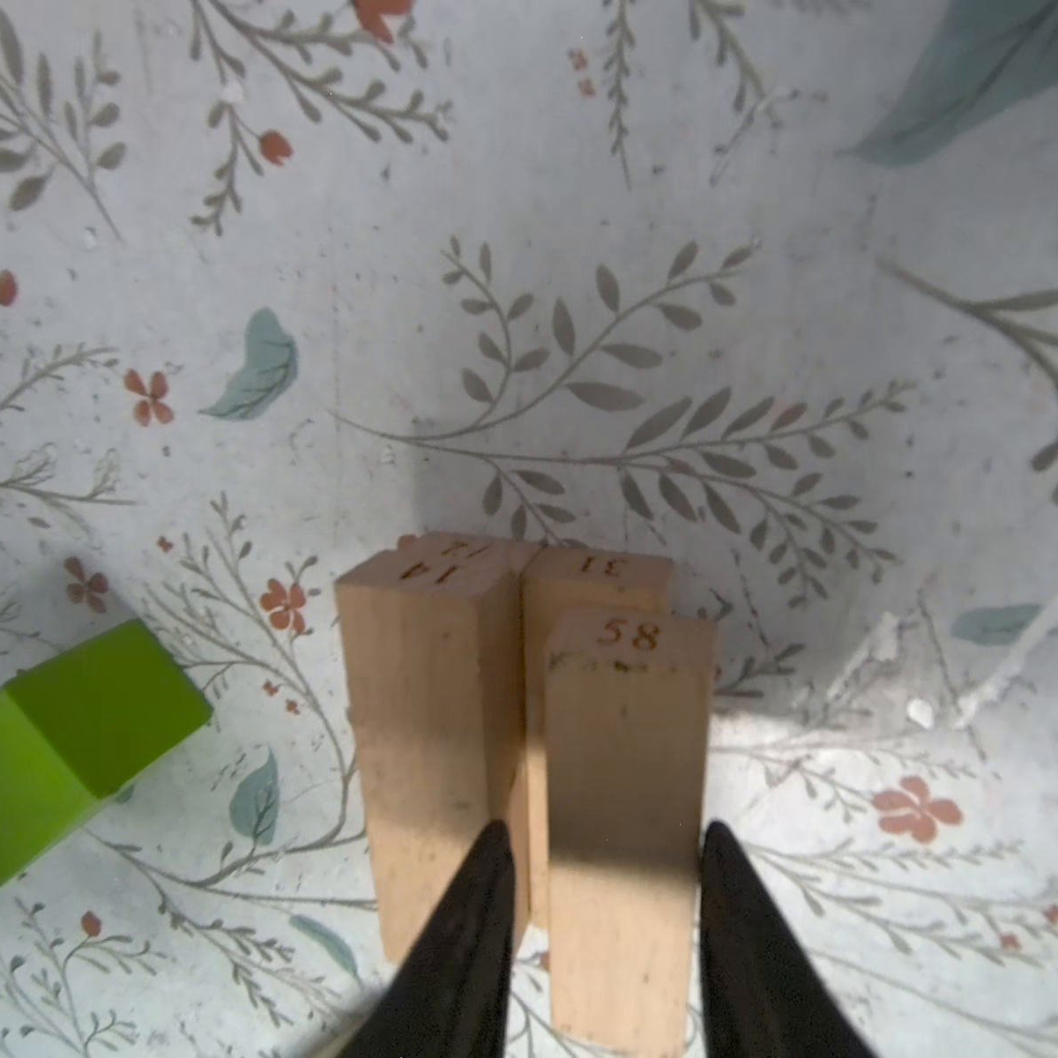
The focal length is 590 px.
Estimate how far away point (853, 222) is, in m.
0.087
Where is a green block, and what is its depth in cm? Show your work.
Location: (76, 725)
Edge pixels: (2, 689), (99, 807)
Apparent size = √((99 − 2)² + (807 − 689)²) = 153 px
True size ≈ 3.0 cm
Depth = focal length × true size ÷ apparent size = 590 × 3.0 ÷ 153 = 11.6 cm
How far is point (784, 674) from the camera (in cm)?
11.0
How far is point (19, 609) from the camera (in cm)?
15.6
